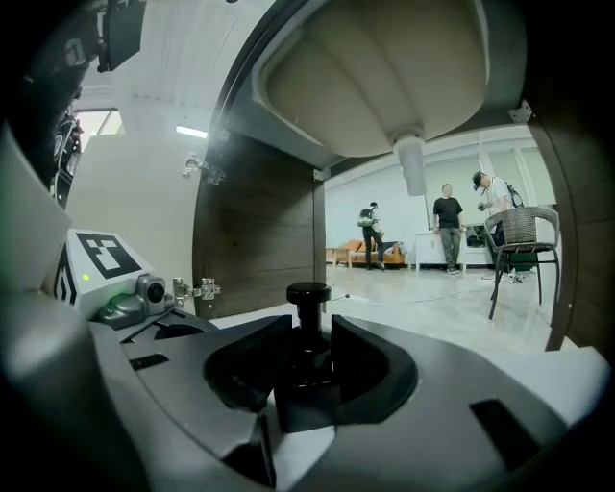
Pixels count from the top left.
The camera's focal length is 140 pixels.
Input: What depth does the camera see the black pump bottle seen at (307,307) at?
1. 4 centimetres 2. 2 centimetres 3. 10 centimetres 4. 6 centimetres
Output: 3. 10 centimetres
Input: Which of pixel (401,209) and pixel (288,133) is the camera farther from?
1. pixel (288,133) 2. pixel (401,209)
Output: 2. pixel (401,209)
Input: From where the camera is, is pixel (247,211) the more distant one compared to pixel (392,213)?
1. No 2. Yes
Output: 1. No
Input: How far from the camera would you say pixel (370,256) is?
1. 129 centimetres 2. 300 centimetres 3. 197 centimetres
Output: 2. 300 centimetres
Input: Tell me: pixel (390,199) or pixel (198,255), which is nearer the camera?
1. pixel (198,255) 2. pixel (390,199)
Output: 1. pixel (198,255)
